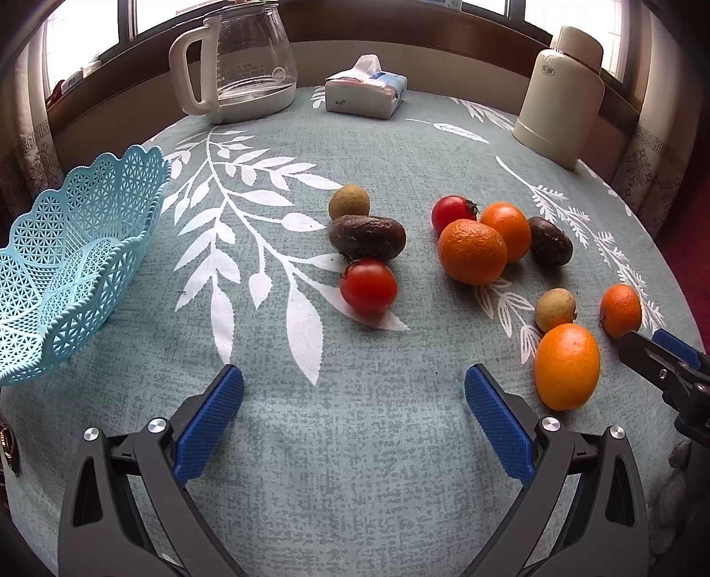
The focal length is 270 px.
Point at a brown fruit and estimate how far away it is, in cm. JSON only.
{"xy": [358, 237], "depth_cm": 12.7}
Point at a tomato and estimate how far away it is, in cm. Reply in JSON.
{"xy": [368, 285], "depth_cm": 12.4}
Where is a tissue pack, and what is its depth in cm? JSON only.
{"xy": [363, 91], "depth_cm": 28.2}
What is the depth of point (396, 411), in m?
0.107
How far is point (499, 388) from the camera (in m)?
0.086
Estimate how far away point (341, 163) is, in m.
0.220
